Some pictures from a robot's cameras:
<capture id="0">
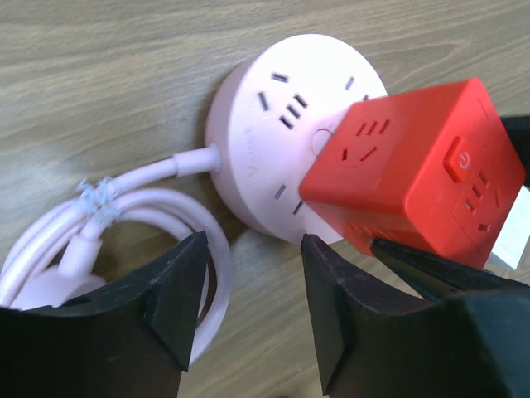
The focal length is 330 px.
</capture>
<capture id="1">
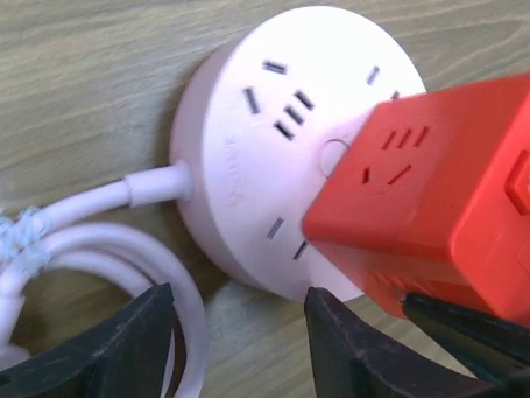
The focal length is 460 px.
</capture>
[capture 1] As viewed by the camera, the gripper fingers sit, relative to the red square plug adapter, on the left.
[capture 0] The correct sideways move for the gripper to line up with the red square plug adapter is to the right.
